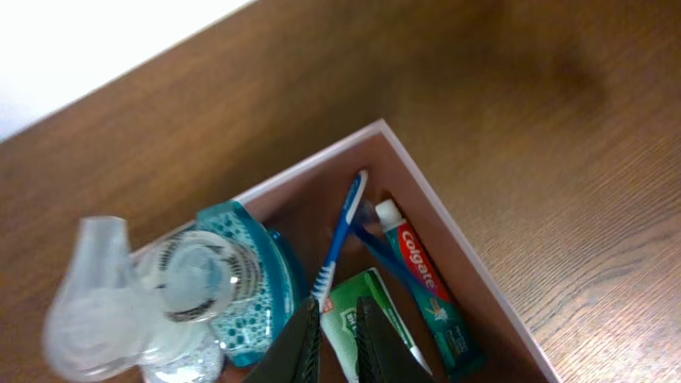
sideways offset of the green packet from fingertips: right by 1.8 centimeters
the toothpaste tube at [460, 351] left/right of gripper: right
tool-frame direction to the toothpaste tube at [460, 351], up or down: down
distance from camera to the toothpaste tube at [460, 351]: 25.9 centimeters
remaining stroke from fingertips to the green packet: 13.1 centimeters
